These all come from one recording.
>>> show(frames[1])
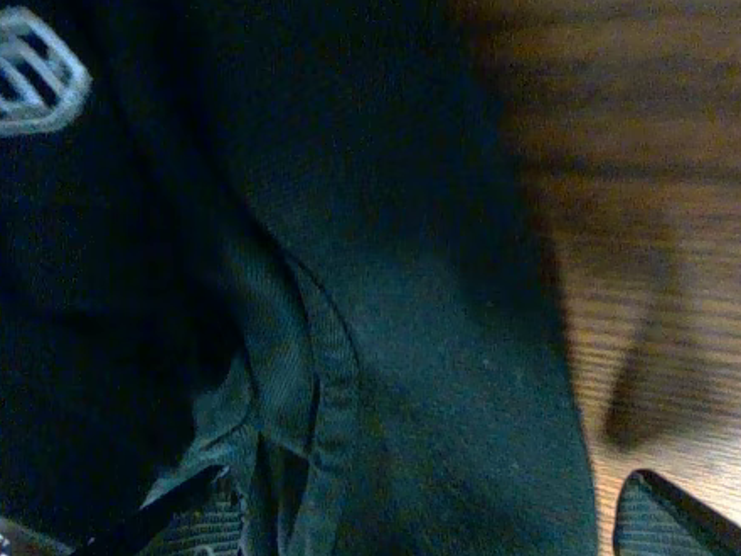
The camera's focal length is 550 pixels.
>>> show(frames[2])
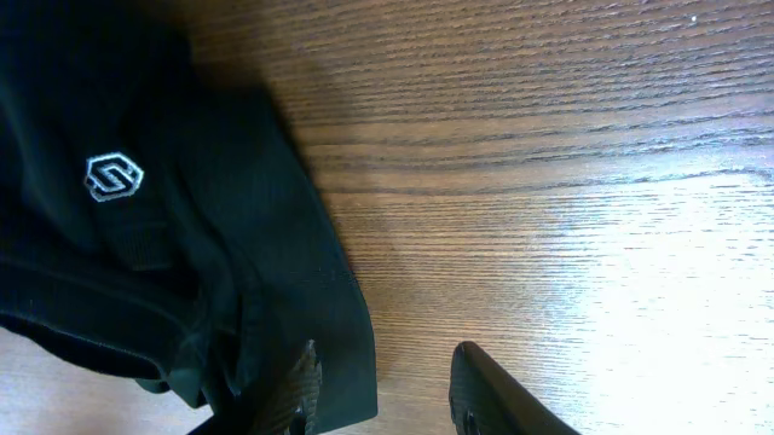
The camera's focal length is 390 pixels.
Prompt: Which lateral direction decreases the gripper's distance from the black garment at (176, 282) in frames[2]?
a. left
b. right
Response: a

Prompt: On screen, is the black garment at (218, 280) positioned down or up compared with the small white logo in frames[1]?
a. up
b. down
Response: b

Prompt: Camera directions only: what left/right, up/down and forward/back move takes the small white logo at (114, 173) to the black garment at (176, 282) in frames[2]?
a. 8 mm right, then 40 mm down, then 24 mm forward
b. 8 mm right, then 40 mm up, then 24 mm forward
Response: a

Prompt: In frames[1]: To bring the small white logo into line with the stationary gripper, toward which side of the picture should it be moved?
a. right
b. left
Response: a

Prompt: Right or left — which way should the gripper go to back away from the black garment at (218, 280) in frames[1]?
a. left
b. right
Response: b

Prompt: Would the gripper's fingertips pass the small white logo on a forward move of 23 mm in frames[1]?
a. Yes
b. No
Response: a

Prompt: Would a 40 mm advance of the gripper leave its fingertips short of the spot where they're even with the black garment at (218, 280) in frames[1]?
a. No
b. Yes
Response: a

